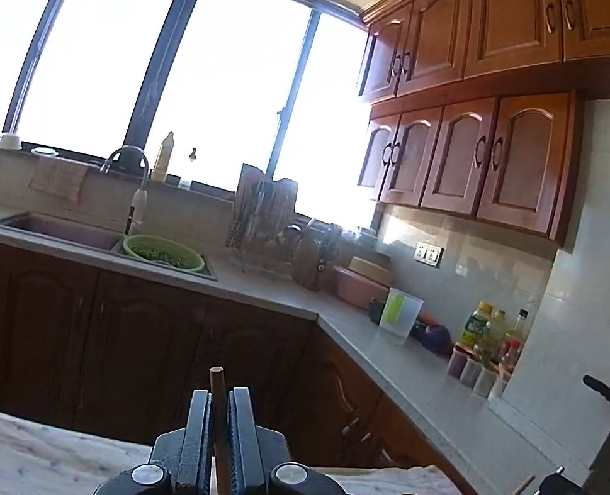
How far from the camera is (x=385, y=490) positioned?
0.487m

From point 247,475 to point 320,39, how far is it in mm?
2211

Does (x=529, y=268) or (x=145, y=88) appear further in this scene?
(x=145, y=88)

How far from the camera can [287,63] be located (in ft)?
6.214

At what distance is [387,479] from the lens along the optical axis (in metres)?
0.515

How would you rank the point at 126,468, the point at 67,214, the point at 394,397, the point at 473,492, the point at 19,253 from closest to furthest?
the point at 126,468 < the point at 473,492 < the point at 394,397 < the point at 19,253 < the point at 67,214

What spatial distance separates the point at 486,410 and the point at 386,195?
99.0 centimetres

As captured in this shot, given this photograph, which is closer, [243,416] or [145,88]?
[243,416]

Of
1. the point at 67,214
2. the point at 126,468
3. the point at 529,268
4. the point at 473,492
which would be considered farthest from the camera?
the point at 67,214

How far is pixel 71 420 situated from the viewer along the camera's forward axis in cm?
106.9

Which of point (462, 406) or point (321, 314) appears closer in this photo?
point (462, 406)

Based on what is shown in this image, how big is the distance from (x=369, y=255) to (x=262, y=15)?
4.540 feet

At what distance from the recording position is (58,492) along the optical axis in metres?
0.271

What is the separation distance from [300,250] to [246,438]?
1588 mm

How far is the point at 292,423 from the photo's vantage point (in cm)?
120.4

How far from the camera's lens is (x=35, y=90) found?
1.480m

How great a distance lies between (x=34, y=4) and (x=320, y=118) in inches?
64.99

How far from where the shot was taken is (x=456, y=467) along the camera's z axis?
0.583 m

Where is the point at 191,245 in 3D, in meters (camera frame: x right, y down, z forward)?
(-0.486, -0.012, 1.629)

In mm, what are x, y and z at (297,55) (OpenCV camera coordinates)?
(10, -1028, 1904)

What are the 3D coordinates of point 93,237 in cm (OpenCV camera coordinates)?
(-81.0, -5.7, 135.0)

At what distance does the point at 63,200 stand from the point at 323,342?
121.1 centimetres

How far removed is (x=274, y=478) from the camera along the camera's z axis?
0.075m
